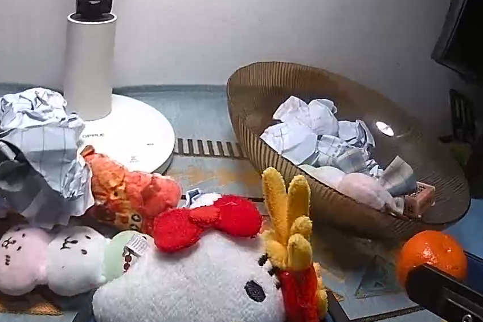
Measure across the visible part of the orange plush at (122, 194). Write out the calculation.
Actual span ≈ 4.1 cm
Endpoints: (110, 225), (132, 171)
Span in the image = sqrt((132 - 110)^2 + (225 - 171)^2) = 58 px
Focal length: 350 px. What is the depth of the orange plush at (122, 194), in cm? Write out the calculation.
Depth = focal length * actual span / span in the image = 350 * 4.1 / 58 = 24.7 cm
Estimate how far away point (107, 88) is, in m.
0.317
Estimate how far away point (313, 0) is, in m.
0.345
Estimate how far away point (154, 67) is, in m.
0.380
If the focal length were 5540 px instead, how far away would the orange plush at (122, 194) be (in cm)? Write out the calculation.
Depth = focal length * actual span / span in the image = 5540 * 4.1 / 58 = 391.6 cm
